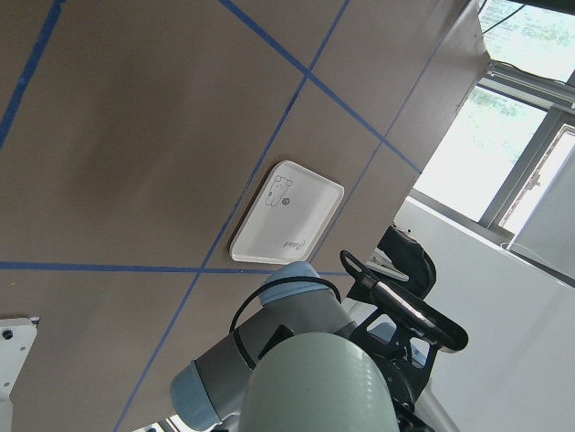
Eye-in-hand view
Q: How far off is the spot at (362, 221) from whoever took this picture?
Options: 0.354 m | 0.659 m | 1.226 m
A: 1.226 m
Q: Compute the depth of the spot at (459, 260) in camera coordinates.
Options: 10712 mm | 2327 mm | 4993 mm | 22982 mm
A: 2327 mm
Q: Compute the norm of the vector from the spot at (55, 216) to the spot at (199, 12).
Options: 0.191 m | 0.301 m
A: 0.301 m
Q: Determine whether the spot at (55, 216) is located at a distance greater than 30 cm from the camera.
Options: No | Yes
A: Yes
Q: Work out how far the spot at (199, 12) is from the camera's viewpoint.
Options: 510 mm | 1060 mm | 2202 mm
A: 510 mm
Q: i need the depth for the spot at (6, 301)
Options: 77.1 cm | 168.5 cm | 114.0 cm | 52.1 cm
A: 52.1 cm
